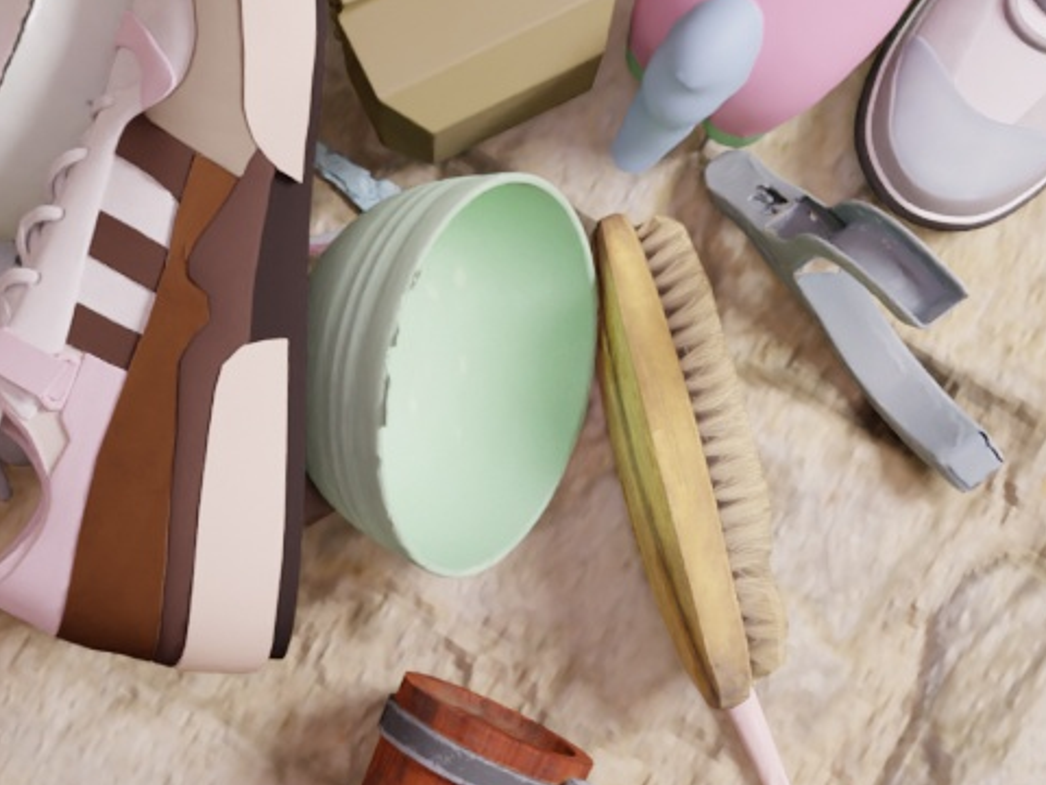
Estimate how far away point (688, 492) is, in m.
0.756
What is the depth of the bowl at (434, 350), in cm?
75.2
